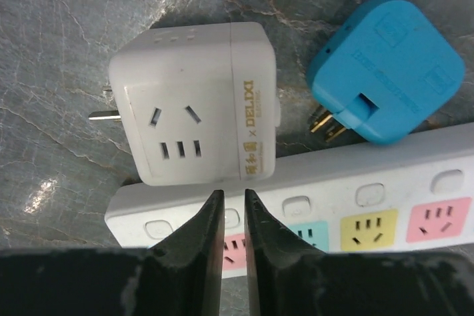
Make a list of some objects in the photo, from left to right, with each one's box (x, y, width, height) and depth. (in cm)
- white cube power adapter: [109, 23, 171, 162], 10.1 cm
- blue plug adapter: [307, 0, 158, 144], 13.5 cm

